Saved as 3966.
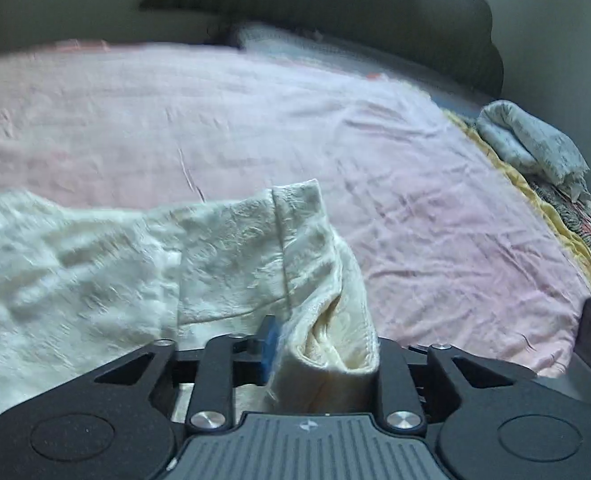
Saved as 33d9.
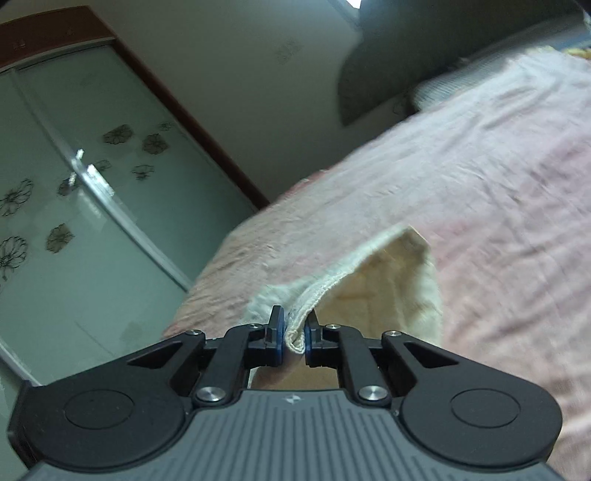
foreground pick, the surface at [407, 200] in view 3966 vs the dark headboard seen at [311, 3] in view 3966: The surface at [407, 200] in view 3966
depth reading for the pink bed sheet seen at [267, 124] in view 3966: 0.438 m
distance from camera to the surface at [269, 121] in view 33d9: 1.544 m
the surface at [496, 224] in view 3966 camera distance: 0.443 m
